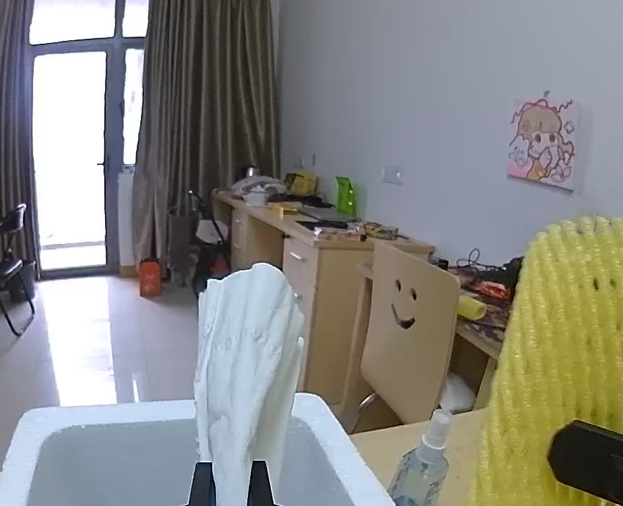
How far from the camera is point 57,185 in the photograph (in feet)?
10.288

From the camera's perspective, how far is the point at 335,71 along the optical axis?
267.0 cm

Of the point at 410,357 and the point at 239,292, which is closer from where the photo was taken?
the point at 239,292

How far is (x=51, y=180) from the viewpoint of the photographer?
10.178ft

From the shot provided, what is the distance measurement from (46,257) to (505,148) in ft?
11.160

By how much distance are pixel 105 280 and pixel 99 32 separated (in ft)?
7.097

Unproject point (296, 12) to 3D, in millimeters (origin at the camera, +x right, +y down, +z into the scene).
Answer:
(-23, -1972, 3143)

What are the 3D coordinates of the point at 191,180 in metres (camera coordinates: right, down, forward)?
(-0.935, -0.607, 3.393)

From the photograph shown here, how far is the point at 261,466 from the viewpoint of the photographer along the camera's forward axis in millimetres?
98

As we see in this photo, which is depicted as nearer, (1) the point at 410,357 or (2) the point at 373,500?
(2) the point at 373,500

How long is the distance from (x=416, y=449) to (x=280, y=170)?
11.119ft

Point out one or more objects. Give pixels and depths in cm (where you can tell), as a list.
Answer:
- white foam wrap (246, 365): 12.1 cm
- open white styrofoam box (13, 477): 13.8 cm
- yellow net (571, 393)

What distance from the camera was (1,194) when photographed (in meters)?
2.767

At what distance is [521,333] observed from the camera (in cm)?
12.0

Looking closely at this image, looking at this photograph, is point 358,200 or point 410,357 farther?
point 358,200

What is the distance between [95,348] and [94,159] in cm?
183.9

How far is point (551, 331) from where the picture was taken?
0.113 meters

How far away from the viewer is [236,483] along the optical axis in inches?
3.71
